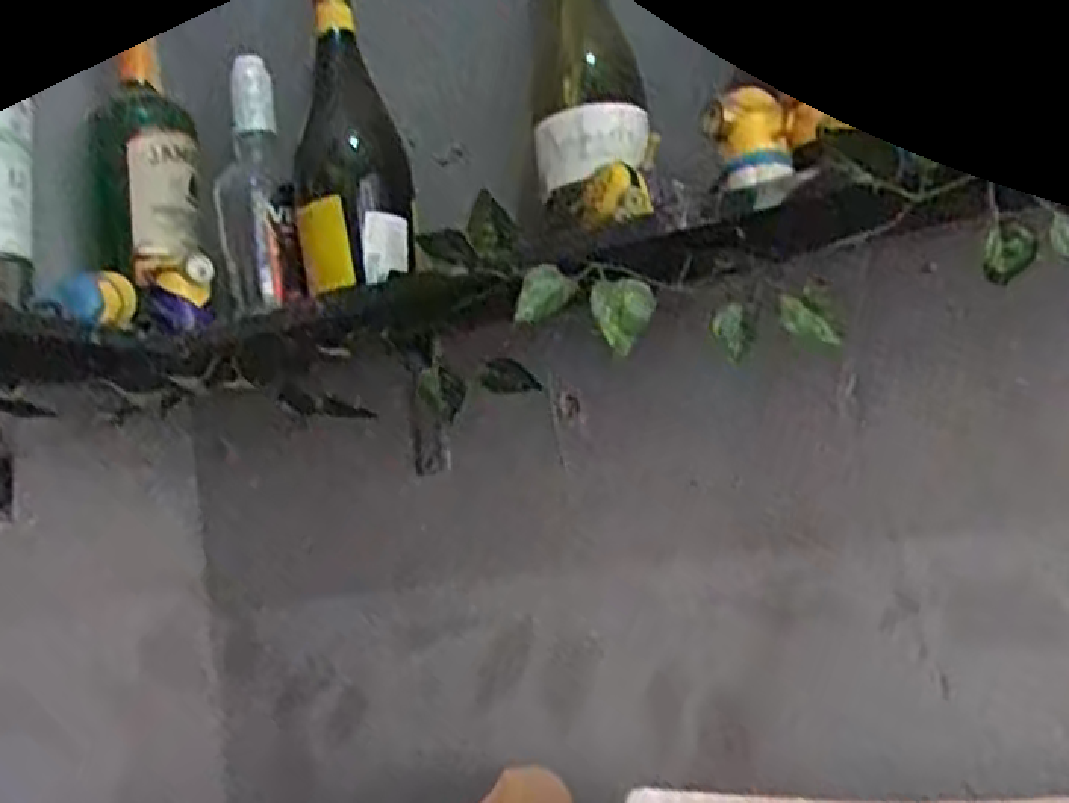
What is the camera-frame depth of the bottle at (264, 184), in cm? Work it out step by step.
Opposite edges: (235, 56), (270, 311)
True size parallel to the image plane: about 19.6 cm
Size in the image = sqrt((270 - 235)^2 + (311 - 56)^2) = 257 px
Focal length: about 1090 px
Depth = focal length * true size / size in the image = 1090 * 19.6 / 257 = 83.1 cm
